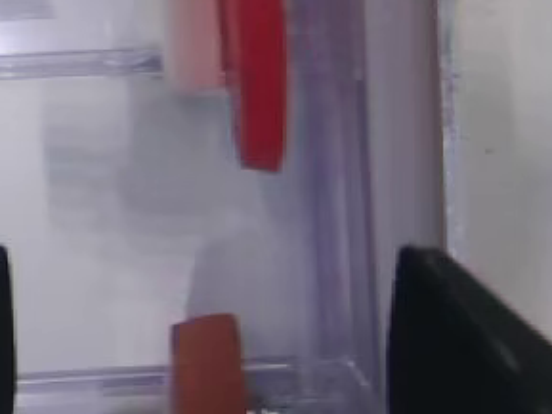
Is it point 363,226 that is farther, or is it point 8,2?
point 363,226

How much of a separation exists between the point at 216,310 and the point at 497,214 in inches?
3.11

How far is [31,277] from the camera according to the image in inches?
9.82

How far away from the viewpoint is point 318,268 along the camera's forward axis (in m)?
0.258

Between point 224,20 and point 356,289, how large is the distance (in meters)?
0.105

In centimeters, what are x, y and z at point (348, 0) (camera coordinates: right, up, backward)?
(1.9, 5.3, -24.0)

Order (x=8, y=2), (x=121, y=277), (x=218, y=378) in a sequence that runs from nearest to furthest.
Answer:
(x=218, y=378)
(x=8, y=2)
(x=121, y=277)

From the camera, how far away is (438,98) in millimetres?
248

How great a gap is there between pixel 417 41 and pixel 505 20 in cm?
2.3

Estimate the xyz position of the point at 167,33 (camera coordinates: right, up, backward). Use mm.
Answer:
(-23, 36, -191)

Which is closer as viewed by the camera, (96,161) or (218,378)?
(218,378)

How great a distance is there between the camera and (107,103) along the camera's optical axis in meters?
0.241

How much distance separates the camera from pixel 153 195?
24.8 cm

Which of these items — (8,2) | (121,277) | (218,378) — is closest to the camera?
(218,378)

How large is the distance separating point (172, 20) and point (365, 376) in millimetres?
120

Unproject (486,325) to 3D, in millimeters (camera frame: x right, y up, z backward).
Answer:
(21, -12, -100)

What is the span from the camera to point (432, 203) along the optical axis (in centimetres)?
25.5

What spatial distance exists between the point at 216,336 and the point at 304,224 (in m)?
0.059

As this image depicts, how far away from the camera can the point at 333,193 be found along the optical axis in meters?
0.254

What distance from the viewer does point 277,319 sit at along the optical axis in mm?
261

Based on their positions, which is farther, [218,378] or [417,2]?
[417,2]

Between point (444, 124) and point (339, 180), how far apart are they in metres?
0.031

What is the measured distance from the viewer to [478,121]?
0.251 m
